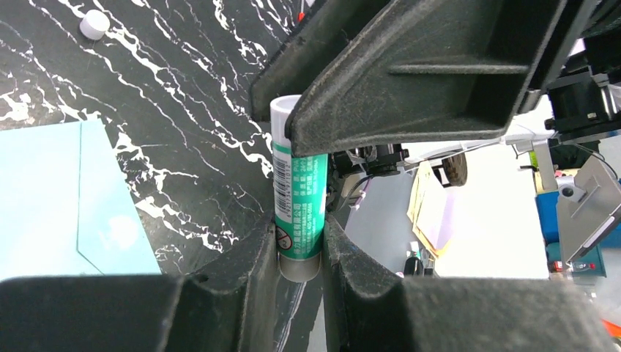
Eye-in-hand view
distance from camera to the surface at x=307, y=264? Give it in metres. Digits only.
0.12
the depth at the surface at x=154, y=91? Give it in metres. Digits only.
0.36
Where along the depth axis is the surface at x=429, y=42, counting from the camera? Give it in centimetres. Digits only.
9
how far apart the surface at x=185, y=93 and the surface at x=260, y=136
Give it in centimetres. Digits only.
12
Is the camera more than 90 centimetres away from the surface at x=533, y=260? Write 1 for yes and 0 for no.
1
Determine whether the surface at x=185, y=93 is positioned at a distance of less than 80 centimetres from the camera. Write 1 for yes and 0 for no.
1
